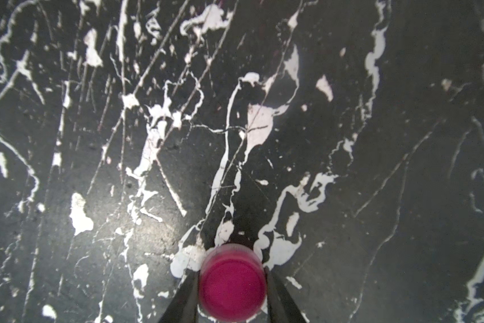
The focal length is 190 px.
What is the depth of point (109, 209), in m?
0.094
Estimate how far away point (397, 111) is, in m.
0.093
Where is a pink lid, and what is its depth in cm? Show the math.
Position in the image: (232, 278)
Opposite edges: (199, 283), (265, 283)
Span in pixels = 265 - 199 = 66 px
Actual span ~ 3.0 cm
Depth = focal length * actual span / span in pixels = 190 * 3.0 / 66 = 8.6 cm
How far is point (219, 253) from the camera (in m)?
0.092
